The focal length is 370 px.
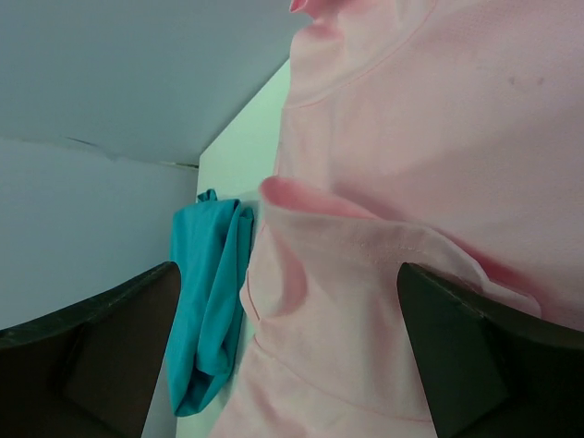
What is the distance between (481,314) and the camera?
86mm

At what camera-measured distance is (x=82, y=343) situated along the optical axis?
3.18 inches

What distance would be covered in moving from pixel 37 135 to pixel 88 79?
0.21 metres

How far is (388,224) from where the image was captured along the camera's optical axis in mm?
154

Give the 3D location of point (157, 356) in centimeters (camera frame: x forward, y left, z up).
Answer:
(12.4, 4.6, -4.7)

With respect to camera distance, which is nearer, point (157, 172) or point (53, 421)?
point (53, 421)

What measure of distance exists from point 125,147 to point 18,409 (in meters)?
0.55

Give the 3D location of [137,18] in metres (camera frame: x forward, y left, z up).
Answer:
(0.275, 0.119, 0.153)

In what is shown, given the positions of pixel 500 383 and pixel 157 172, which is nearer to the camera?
pixel 500 383

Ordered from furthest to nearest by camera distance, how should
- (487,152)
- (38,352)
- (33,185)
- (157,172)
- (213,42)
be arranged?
(157,172) > (33,185) > (213,42) > (487,152) > (38,352)

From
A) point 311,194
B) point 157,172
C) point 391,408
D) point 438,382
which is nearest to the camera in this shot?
point 438,382

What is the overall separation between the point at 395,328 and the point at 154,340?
3.85 inches

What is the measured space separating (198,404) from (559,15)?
14.46 inches

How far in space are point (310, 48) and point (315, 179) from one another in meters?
0.09

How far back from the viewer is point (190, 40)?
0.985 ft

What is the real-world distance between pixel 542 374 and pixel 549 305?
5.7 cm

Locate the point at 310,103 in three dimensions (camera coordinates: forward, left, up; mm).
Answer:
(249, -12, 79)

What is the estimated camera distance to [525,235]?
11.6 cm

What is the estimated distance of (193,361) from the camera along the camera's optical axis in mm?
338

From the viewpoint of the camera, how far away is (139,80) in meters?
0.37

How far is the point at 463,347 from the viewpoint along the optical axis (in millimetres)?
91

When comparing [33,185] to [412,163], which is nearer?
[412,163]

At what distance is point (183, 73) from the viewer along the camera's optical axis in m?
0.35
